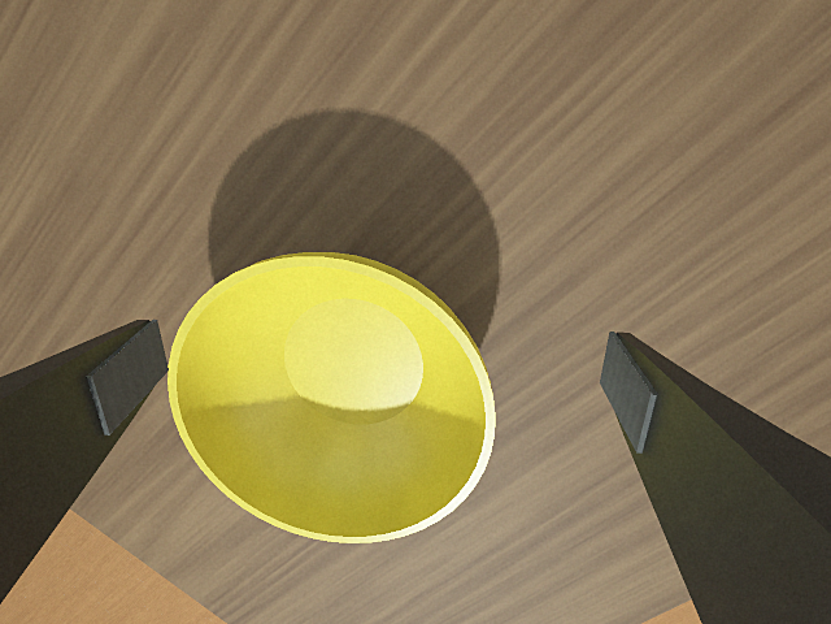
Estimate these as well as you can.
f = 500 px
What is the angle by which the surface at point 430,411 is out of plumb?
49°
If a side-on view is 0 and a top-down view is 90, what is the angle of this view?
67°
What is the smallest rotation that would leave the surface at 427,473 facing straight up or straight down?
60°
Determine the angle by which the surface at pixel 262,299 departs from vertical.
41°
